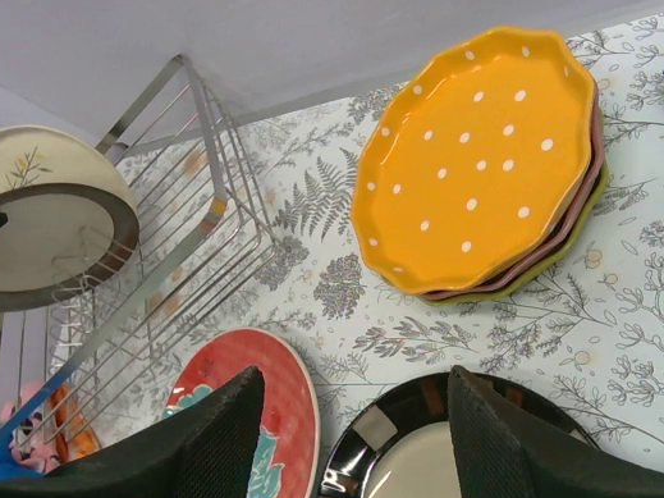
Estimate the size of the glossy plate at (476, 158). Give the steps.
True size ~ 18.8 cm
Opposite edges: (389, 280), (562, 40)
Size in the image = sqrt((562 - 389)**2 + (280 - 40)**2) = 296 px
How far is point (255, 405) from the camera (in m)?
0.14
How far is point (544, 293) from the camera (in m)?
0.35
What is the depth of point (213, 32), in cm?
53.1
